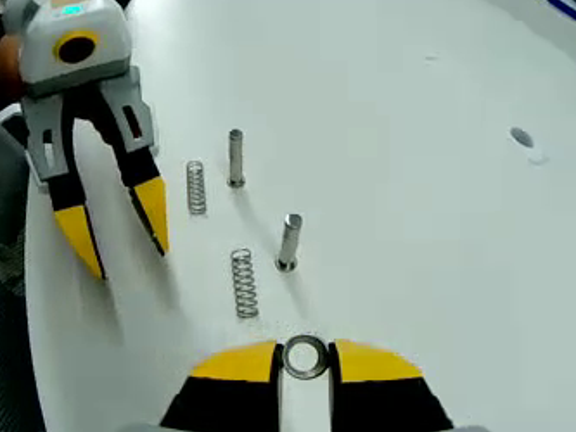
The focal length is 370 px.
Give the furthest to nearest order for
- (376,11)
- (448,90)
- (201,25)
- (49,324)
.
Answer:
(376,11)
(201,25)
(448,90)
(49,324)

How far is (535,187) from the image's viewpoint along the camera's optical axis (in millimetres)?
367

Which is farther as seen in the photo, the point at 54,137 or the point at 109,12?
the point at 54,137

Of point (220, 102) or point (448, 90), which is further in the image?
point (448, 90)

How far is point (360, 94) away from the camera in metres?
0.440

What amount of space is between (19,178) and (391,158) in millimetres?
404

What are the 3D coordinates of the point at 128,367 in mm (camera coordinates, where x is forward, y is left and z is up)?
(221, 110, -107)

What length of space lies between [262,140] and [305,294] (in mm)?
173

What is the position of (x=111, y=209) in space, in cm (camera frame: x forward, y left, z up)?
(29.9, 15.7, 0.2)

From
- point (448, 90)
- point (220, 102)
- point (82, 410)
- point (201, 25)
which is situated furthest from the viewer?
point (201, 25)

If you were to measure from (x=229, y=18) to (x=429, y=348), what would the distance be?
0.577 meters

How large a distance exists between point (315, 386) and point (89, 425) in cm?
15.8

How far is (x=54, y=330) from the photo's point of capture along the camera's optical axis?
22.6 centimetres

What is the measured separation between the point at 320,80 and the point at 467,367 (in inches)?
14.79

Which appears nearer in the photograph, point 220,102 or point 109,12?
point 109,12

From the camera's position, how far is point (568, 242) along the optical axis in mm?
318

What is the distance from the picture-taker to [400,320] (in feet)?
0.859

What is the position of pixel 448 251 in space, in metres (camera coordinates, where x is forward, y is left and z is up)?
(0.304, -0.142, -0.034)

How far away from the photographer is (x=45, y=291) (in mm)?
244

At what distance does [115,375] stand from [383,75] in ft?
1.577

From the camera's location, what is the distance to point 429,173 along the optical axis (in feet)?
1.189

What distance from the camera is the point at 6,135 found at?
0.986 ft

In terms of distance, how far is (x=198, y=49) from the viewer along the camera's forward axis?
48.2 cm
